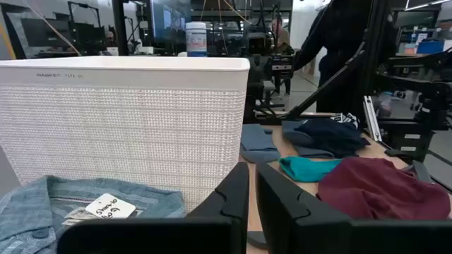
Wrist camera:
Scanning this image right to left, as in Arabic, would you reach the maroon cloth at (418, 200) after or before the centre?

before

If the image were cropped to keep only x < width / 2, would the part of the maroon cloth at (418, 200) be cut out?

yes

